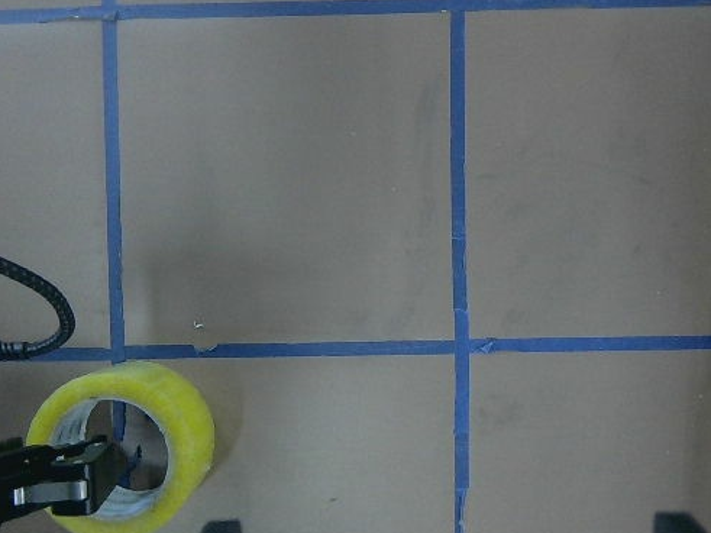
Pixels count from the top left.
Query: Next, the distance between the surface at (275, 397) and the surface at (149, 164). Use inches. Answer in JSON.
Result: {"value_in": 7.3}
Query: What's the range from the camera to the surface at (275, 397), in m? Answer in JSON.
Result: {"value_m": 0.475}
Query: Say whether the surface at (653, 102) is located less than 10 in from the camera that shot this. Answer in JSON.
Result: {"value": false}
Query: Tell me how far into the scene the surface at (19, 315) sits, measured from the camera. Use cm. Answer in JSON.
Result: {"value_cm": 48.5}
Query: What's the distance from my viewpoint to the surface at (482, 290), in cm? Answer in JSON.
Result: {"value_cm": 46.4}
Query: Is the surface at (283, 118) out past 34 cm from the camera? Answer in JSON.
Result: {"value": true}
